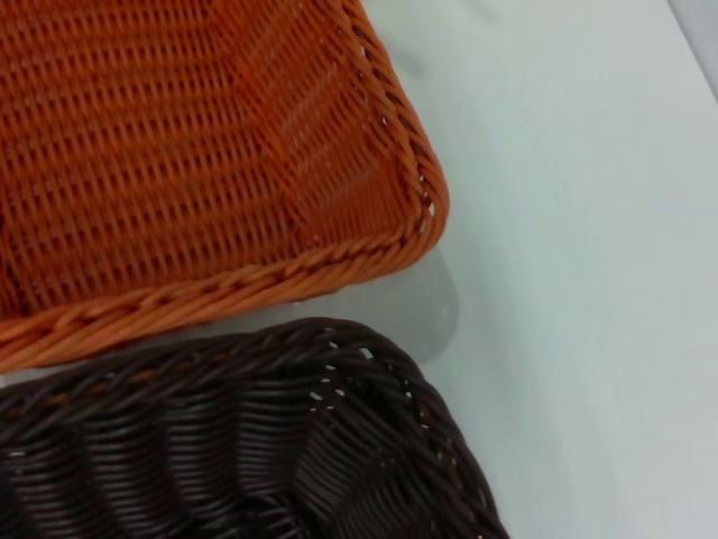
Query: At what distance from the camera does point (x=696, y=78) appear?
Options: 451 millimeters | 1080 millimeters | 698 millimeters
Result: 451 millimeters
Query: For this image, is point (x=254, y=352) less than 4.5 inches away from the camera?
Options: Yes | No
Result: No
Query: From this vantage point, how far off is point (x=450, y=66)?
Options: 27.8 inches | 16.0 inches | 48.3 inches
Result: 16.0 inches
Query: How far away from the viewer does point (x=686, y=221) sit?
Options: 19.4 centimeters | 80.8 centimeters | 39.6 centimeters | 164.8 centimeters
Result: 39.6 centimeters
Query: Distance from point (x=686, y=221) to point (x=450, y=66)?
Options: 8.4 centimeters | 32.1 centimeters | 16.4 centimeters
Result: 16.4 centimeters
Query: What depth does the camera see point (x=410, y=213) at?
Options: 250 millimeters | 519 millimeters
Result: 250 millimeters
